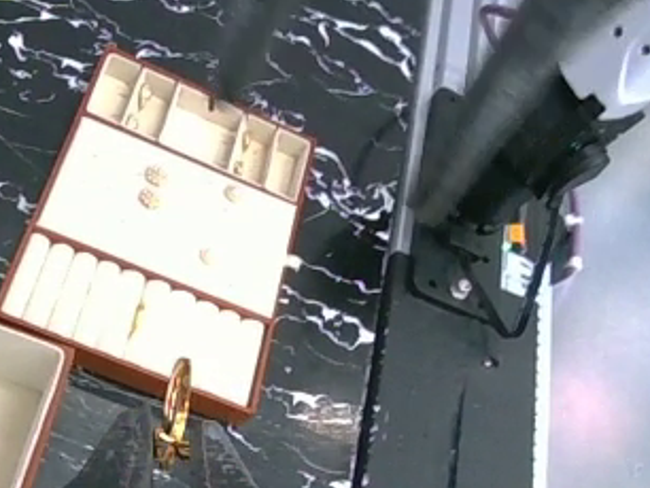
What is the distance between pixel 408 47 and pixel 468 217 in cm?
17.6

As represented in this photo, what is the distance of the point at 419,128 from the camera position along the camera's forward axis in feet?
2.228

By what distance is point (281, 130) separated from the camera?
1.894 feet

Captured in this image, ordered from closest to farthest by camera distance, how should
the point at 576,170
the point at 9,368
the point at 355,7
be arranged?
the point at 9,368 < the point at 576,170 < the point at 355,7

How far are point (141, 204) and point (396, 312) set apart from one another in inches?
7.42

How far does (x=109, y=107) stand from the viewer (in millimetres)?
528

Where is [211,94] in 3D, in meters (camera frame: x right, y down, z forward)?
(-0.077, -0.100, 0.566)

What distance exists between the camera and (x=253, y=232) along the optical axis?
1.712 ft

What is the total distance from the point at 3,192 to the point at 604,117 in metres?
0.356

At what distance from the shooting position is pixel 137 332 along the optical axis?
45.2 cm

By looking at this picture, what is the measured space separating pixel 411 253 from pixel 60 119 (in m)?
0.257

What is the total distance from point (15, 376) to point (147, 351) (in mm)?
75

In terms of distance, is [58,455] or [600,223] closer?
[58,455]

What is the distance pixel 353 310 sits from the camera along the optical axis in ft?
1.835

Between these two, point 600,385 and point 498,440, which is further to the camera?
point 600,385

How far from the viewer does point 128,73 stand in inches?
21.53

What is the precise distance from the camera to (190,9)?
62.7 cm

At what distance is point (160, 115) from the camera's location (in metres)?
0.548

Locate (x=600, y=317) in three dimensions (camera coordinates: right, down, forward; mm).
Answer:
(205, 57, 664)

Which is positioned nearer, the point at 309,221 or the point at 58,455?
the point at 58,455

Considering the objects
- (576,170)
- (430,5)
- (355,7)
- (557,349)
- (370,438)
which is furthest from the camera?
(430,5)

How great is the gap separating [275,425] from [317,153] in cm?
21.5

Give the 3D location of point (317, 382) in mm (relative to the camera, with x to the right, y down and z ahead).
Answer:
(-5, 87, 518)
